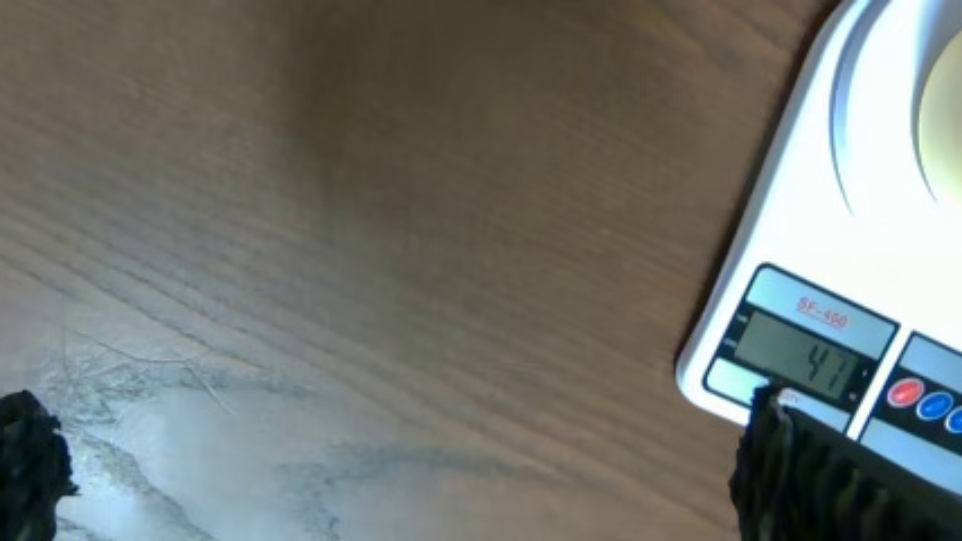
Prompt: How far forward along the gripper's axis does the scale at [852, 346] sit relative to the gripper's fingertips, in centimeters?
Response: Roughly 16.0 centimeters ahead of the tips.

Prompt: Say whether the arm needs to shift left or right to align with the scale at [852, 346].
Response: right

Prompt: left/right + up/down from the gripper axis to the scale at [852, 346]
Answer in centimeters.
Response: It's 17.6 centimeters to the right and 10.9 centimeters down in the gripper's frame.

